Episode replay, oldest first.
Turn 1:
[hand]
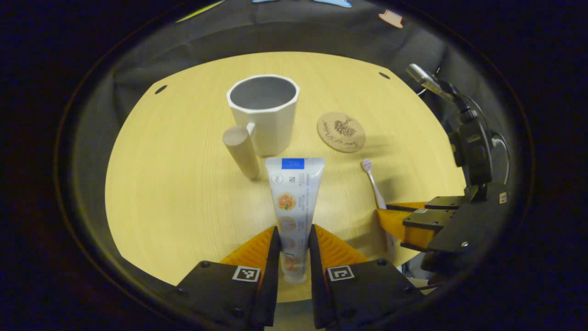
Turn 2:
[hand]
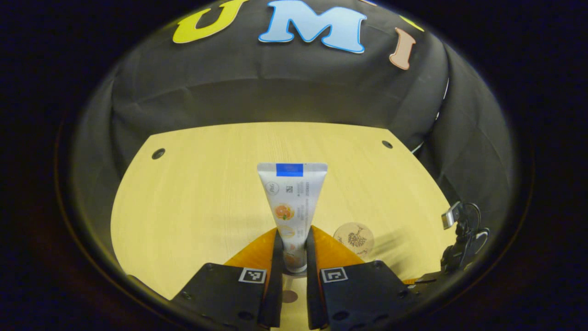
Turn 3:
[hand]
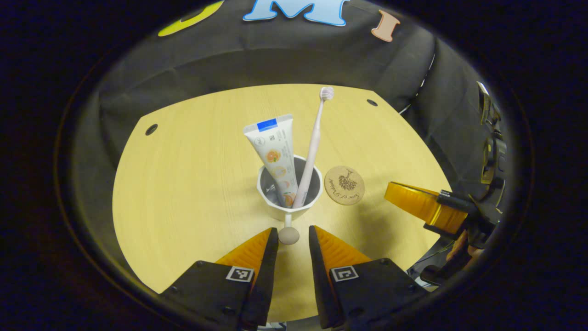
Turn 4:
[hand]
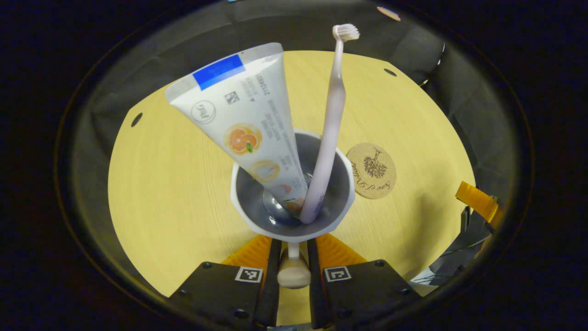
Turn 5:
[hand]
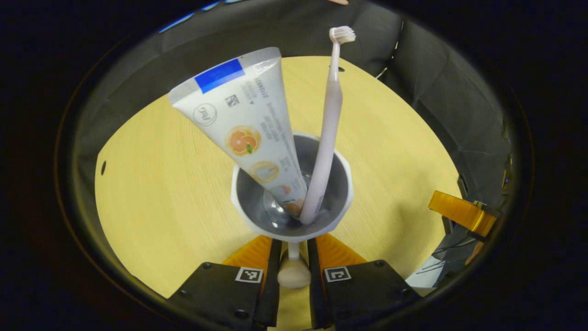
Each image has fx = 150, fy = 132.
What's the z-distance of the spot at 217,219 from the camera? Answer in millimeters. Roughly 169 millimetres
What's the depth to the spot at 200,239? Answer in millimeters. Roughly 152 millimetres
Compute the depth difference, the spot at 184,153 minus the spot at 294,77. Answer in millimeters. Roughly -131 millimetres
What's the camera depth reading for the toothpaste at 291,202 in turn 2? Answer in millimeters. Roughly 88 millimetres
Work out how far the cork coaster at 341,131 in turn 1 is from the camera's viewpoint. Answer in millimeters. Roughly 229 millimetres
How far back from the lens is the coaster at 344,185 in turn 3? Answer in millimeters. Roughly 264 millimetres
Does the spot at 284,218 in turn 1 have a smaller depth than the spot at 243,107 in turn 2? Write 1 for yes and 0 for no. 1
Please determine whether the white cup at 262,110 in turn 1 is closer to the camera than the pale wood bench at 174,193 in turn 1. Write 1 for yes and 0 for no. 1
